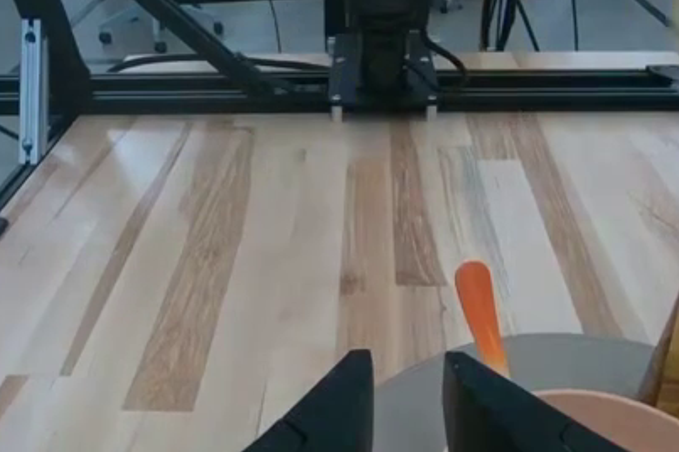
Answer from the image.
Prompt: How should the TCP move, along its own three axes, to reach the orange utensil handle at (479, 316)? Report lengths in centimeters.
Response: right by 4.5, down by 4.8 and forward by 13.5

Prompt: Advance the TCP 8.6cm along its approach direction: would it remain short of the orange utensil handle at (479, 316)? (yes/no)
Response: Yes

